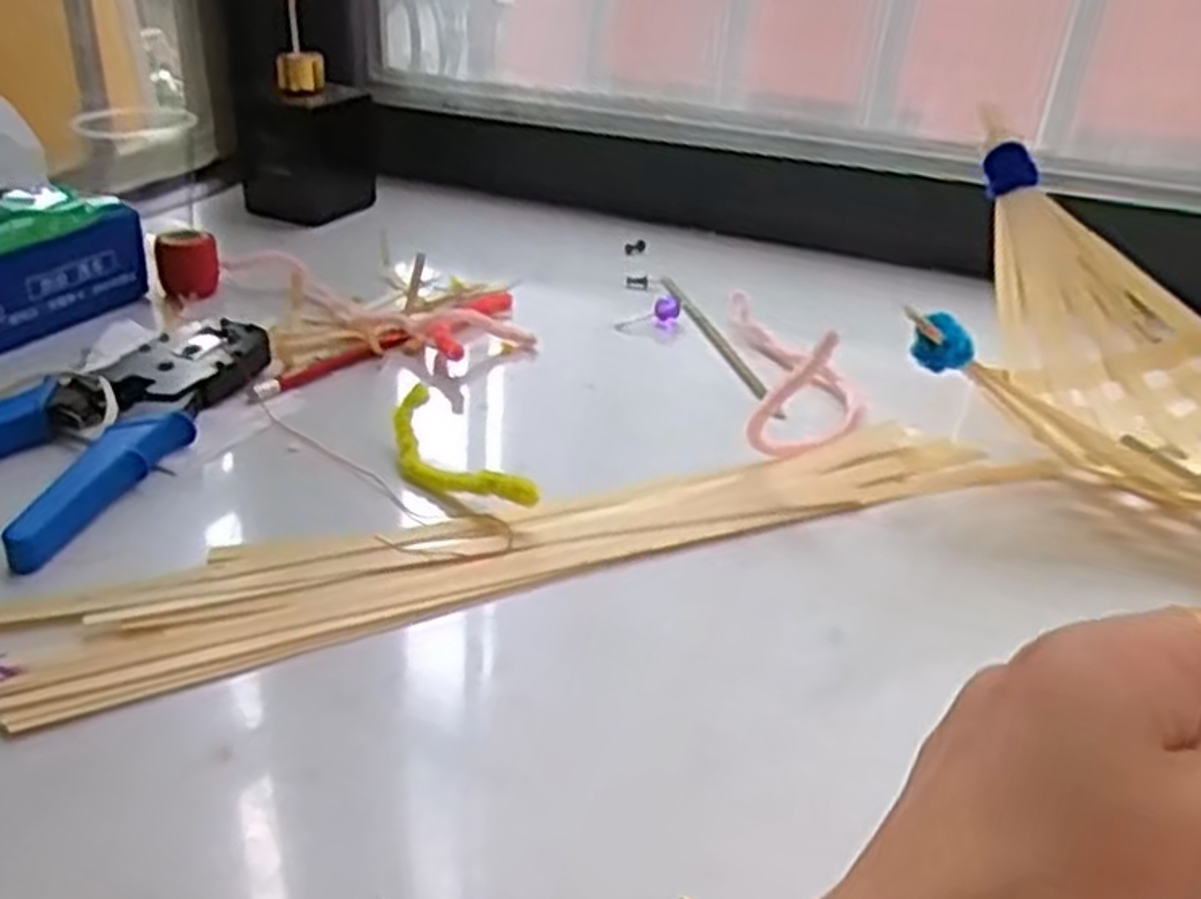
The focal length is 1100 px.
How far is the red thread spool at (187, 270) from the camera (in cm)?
63.3
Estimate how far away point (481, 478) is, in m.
0.436
